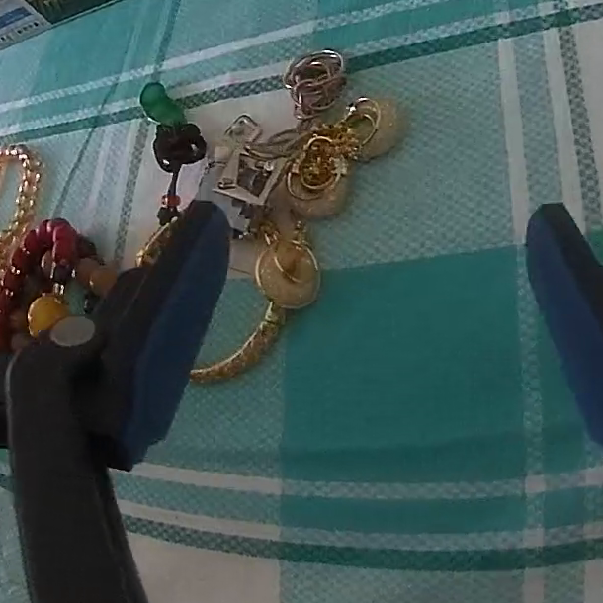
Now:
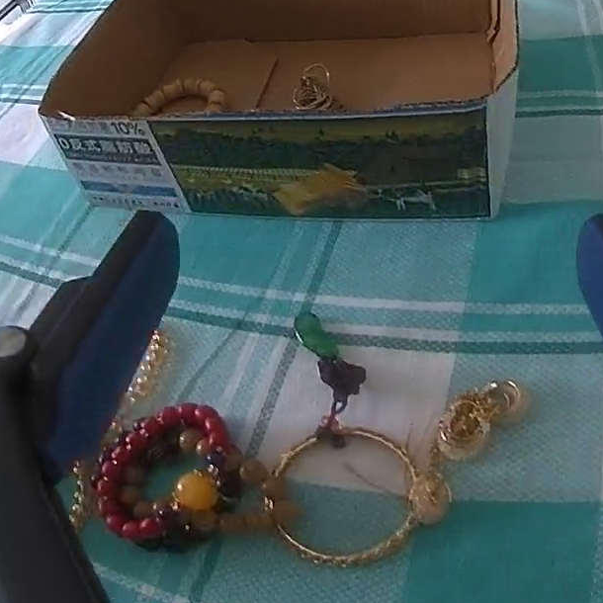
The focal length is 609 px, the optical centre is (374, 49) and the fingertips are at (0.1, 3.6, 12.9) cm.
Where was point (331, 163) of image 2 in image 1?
out of view
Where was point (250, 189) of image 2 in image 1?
out of view
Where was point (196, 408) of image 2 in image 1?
[48, 224]
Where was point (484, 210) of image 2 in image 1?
out of view
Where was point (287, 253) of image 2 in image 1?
[136, 30]
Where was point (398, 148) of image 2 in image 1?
out of view
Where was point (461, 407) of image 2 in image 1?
[313, 147]
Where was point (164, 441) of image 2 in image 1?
[33, 273]
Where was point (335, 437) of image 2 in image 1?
[187, 219]
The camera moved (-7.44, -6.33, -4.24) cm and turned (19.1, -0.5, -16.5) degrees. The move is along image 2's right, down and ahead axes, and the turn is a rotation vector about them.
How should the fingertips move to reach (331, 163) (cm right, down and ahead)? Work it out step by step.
Match in image 1: out of view, so can't triangulate
Depth by eye: about 31.6 cm
Right of the camera = (x - centre x) * depth / focal length = (331 - 374) * 31.6 / 609 = -2.2 cm
Down from the camera = (y - centre y) * depth / focal length = (163 - 49) * 31.6 / 609 = 5.9 cm
From the fingertips = (right, down, depth) - fingertips = (-2.2, 5.9, 31.6) - (0.1, 3.6, 12.9) = (-2.3, 2.3, 18.7) cm
Between the fingers? no
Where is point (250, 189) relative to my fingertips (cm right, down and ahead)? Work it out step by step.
Match in image 1: out of view, so can't triangulate
Depth by eye: about 33.7 cm
Right of the camera: about -7.1 cm
Down from the camera: about 8.0 cm
From the fingertips = (right, down, depth) - fingertips = (-7.1, 8.0, 33.7) - (0.1, 3.6, 12.9) = (-7.2, 4.4, 20.8) cm
Between the fingers? no
